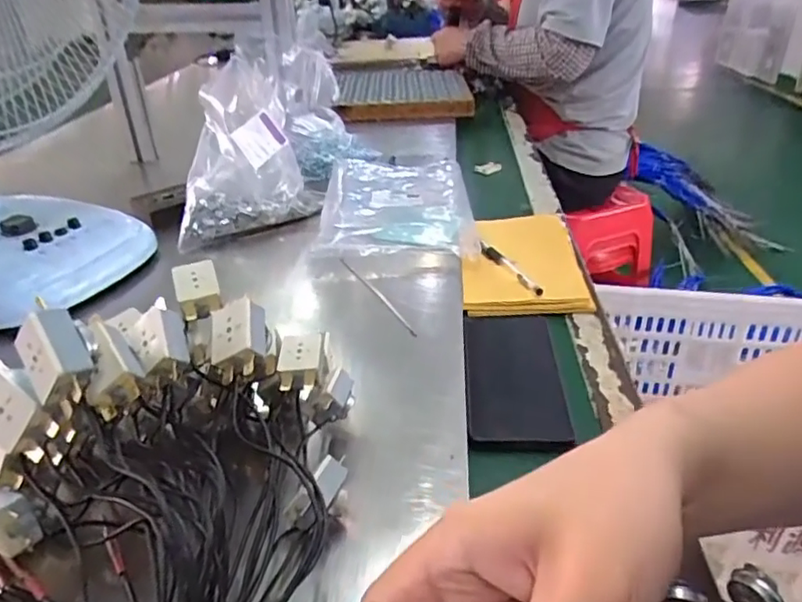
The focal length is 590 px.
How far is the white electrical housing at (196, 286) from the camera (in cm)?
38.5
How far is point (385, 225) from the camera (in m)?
0.743
